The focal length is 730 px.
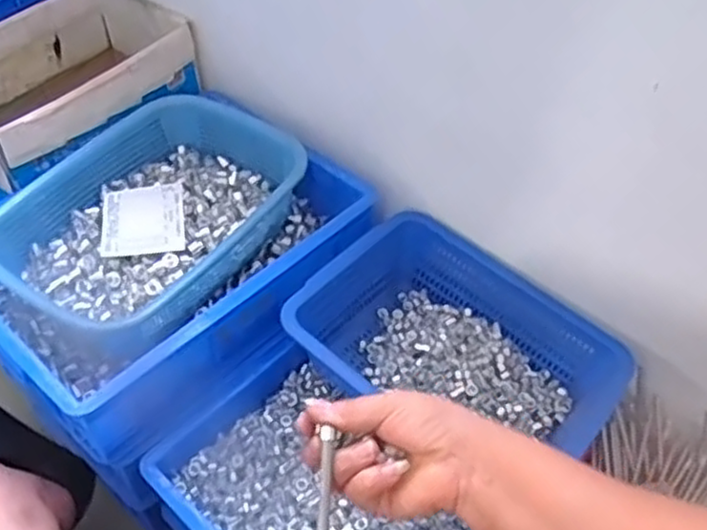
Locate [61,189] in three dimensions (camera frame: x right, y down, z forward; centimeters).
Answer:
(-33.7, -8.7, 83.2)

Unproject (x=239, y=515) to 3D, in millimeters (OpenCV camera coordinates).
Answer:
(-114, 251, 726)

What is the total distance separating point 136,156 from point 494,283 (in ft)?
1.52

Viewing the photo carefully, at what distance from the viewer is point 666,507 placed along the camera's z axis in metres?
0.40

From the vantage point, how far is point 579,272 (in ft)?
2.49

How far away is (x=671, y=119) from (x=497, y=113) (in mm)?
185

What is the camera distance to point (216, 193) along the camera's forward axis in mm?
873

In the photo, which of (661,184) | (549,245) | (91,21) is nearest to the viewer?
(661,184)

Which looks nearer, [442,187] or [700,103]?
[700,103]

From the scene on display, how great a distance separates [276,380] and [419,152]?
1.008 ft

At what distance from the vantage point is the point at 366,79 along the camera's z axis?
32.52 inches

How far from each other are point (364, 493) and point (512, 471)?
96mm

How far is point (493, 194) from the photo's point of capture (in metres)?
0.79

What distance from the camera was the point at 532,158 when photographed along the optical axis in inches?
28.87

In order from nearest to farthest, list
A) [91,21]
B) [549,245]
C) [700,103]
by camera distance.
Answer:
[700,103] < [549,245] < [91,21]

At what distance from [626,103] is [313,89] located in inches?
15.61

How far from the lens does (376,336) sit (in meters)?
0.82

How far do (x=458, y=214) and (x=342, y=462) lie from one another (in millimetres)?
432

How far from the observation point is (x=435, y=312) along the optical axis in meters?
0.85

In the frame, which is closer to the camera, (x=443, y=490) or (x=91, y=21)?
(x=443, y=490)

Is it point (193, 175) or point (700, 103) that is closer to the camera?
point (700, 103)

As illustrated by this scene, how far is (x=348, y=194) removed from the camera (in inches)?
33.27

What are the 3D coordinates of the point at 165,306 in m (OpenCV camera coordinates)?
(-0.190, 0.042, 0.729)
